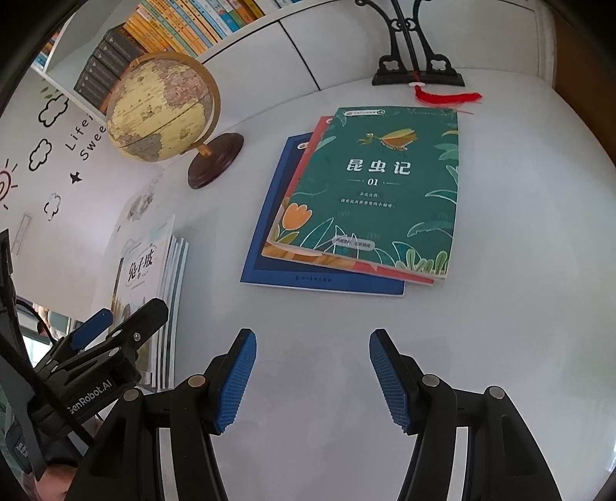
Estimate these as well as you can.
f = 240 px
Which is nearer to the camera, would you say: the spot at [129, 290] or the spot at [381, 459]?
the spot at [381, 459]

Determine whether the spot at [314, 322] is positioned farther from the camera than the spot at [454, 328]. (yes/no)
yes

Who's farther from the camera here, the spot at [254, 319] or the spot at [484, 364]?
the spot at [254, 319]

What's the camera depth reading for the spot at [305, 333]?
around 7.9in

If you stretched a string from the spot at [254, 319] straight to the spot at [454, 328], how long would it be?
around 7.1in

